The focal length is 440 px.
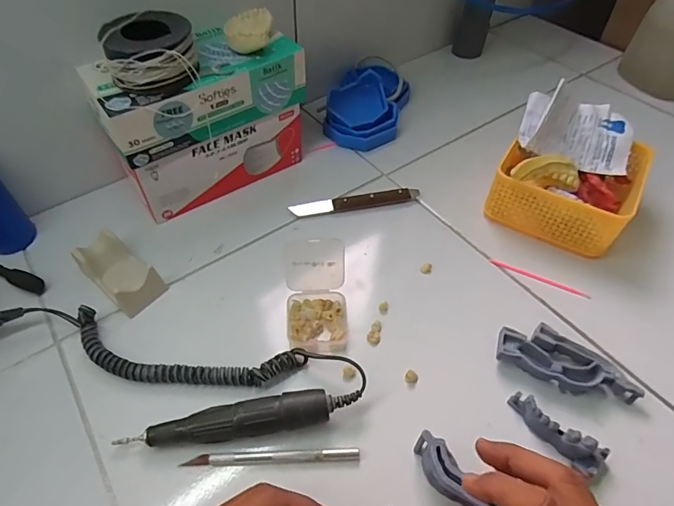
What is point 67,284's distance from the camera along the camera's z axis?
432mm

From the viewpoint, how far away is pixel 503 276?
0.452m

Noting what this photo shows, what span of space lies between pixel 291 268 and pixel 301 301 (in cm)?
3.7

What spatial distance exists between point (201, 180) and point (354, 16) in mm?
320

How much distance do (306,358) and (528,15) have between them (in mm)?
731

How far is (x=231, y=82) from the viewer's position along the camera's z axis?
0.421 metres

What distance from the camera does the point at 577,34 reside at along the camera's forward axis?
75.7 centimetres

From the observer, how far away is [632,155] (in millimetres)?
493

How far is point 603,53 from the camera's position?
0.719 metres

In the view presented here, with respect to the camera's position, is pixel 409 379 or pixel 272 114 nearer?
pixel 409 379

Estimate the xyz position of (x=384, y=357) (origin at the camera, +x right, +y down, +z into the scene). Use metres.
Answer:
(0.041, 0.093, 0.399)

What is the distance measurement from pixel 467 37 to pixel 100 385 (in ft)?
2.248

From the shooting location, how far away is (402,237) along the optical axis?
1.603 ft

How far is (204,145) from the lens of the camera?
45.3 cm

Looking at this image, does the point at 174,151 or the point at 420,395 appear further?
the point at 174,151

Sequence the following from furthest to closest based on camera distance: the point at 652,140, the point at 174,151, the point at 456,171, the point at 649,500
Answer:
the point at 652,140 → the point at 456,171 → the point at 174,151 → the point at 649,500

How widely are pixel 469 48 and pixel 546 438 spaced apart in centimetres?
58.5

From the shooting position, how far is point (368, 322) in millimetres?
419

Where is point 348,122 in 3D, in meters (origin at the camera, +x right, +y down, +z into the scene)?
(0.013, -0.166, 0.564)

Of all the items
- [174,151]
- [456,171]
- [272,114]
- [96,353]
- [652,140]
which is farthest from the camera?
[652,140]

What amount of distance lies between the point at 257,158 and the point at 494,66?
44.7 cm

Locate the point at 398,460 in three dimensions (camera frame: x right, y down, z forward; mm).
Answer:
(47, 159, 344)

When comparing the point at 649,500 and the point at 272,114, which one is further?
the point at 272,114
